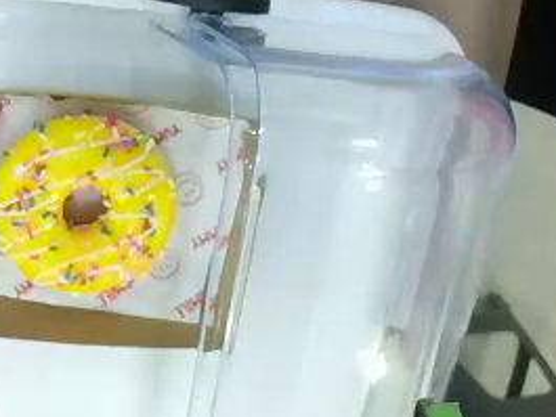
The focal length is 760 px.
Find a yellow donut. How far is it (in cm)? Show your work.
Position in the image: (84, 189)
Endpoints: (82, 116), (82, 292)
Apparent size = 292 − 116 = 176 px
Actual size ≈ 8.9 cm
Depth = focal length × actual size ÷ apparent size = 760 × 8.9 ÷ 176 = 38.4 cm
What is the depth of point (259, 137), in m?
0.372
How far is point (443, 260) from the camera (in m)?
0.416
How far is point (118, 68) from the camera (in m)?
0.364
